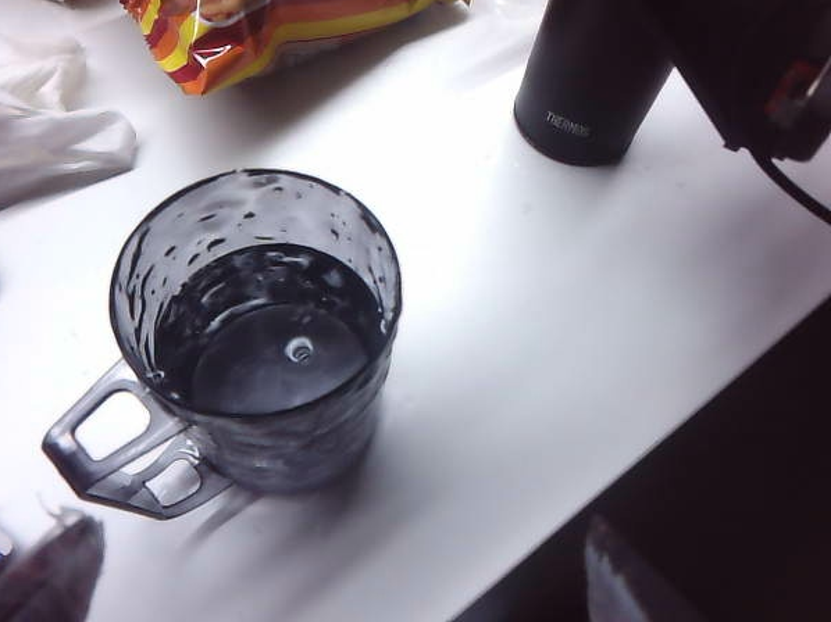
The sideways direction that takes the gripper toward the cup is left.
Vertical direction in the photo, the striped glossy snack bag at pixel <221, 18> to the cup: down.
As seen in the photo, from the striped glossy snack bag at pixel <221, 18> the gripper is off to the right.
